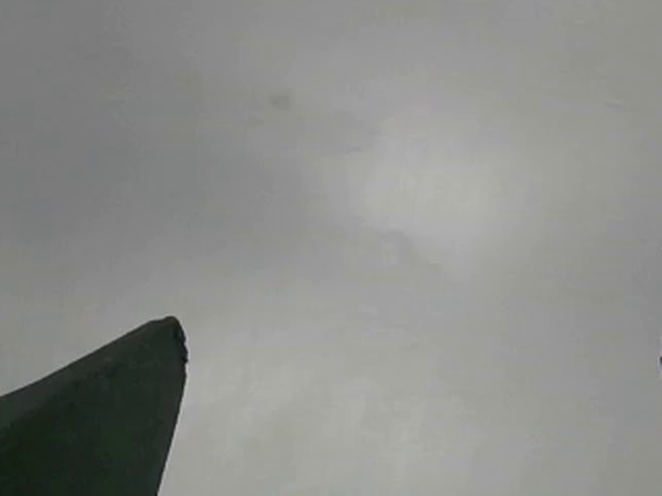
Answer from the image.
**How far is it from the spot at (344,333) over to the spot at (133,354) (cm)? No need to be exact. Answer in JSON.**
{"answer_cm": 19}

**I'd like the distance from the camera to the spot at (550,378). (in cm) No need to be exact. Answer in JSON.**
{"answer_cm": 34}

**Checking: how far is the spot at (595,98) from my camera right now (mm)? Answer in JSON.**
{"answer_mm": 315}

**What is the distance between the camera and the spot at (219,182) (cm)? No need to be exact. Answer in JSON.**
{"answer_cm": 30}

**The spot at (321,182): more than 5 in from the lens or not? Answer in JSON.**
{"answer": true}

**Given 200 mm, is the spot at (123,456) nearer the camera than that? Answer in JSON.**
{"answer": true}

